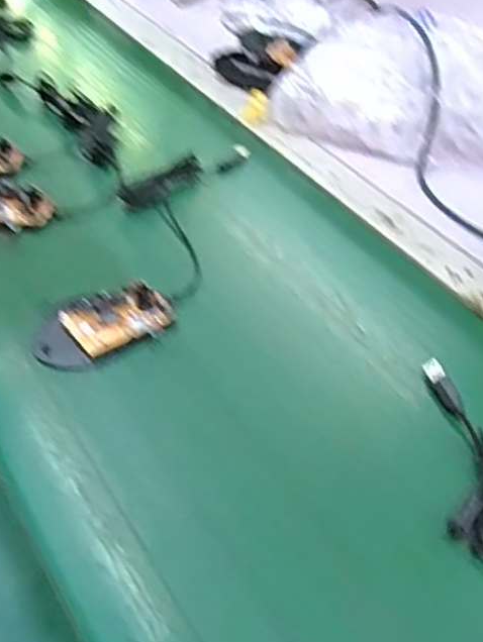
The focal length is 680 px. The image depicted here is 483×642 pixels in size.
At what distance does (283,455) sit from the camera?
0.464m

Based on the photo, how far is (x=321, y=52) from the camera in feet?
2.513

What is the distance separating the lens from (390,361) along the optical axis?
0.530 m

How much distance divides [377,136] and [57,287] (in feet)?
1.287

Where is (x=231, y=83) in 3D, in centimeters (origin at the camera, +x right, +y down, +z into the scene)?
(-1.1, -30.0, 87.9)

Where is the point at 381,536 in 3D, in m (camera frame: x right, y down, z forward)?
(0.089, 0.138, 0.424)

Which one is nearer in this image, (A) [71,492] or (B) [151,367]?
(A) [71,492]

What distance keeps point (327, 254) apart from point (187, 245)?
0.128 metres

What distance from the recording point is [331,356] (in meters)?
0.528

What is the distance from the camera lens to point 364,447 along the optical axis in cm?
46.9

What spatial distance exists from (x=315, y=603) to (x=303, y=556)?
30 millimetres

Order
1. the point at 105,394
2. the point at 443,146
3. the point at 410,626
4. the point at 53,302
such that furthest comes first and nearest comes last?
the point at 443,146 → the point at 53,302 → the point at 105,394 → the point at 410,626

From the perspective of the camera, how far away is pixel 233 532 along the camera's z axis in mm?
424

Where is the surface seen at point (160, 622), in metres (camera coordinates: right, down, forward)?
(-0.046, 0.170, 0.377)

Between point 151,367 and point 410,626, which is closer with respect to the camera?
point 410,626

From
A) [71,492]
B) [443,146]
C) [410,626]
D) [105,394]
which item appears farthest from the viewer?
[443,146]

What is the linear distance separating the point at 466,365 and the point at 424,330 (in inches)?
1.88

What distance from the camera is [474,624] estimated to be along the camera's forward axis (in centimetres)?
37.5

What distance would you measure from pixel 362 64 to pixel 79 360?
473mm

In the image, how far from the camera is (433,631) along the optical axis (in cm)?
37.4

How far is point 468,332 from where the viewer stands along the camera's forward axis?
56.0 centimetres

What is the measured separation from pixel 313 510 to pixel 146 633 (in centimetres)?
13.0

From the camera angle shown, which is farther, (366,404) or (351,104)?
(351,104)
